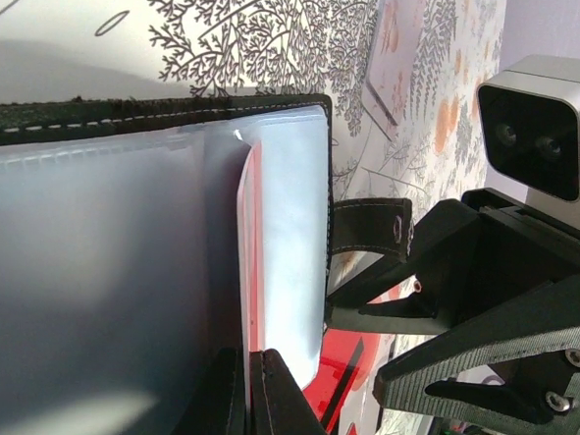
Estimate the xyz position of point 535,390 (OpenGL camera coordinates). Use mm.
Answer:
(89, -63, -166)

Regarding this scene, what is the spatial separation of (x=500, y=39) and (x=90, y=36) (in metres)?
0.55

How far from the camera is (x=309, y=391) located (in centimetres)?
17.9

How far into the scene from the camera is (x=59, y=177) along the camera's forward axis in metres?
0.07

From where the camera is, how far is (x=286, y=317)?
0.14m

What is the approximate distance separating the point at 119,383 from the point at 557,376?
0.487 feet

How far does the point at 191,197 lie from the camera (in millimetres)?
95

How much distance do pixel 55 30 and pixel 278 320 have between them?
10.0 cm

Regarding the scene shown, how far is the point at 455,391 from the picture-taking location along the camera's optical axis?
0.528 feet

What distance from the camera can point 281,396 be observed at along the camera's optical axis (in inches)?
2.69

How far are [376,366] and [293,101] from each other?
19.1 centimetres

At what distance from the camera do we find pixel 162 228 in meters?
0.09

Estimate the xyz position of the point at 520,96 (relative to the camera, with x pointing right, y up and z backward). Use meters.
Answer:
(0.078, 0.041, -0.153)

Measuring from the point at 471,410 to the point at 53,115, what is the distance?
16.5 cm

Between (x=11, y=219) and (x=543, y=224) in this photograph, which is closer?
(x=11, y=219)

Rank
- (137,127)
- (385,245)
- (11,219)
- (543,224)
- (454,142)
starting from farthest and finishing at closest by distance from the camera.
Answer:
1. (454,142)
2. (543,224)
3. (385,245)
4. (137,127)
5. (11,219)

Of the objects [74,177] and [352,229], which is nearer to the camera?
[74,177]

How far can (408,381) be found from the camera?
5.75 inches

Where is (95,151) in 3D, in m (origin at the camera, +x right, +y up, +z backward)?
(-0.035, 0.012, -0.072)

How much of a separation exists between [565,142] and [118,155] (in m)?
0.14

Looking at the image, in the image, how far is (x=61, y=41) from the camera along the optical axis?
6.6 centimetres

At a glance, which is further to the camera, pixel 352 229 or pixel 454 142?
pixel 454 142

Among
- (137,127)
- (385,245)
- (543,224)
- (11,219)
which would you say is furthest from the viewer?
(543,224)
